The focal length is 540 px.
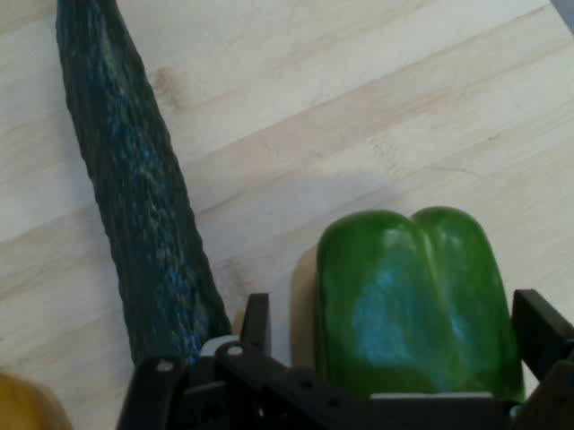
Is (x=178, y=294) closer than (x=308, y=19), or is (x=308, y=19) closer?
(x=178, y=294)

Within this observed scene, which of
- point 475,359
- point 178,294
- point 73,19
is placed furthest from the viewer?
point 73,19

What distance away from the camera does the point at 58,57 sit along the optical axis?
10.15 inches

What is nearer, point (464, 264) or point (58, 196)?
point (464, 264)

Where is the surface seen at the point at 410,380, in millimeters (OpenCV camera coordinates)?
(37, 51, 166)

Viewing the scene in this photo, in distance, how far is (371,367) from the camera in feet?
0.552

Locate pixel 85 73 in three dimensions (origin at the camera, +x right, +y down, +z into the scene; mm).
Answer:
(-81, -57, 219)

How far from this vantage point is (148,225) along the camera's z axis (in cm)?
20.5

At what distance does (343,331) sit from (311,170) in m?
0.092

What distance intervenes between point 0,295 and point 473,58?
0.237 meters

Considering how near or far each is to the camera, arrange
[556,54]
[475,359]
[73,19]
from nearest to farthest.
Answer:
[475,359] < [73,19] < [556,54]

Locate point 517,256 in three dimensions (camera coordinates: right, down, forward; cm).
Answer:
(9.9, 1.8, 23.6)

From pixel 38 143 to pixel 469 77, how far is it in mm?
201

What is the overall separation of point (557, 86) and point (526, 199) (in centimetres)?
5.9

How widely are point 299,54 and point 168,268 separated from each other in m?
0.124

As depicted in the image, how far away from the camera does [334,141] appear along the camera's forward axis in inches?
9.79

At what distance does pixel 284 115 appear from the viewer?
252 mm

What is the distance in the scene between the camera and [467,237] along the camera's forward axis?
0.184 m

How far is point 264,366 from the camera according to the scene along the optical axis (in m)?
0.123

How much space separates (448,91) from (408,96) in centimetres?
1.9

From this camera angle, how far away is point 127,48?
0.226m

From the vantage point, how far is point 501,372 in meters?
0.171

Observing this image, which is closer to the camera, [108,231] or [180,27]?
[108,231]
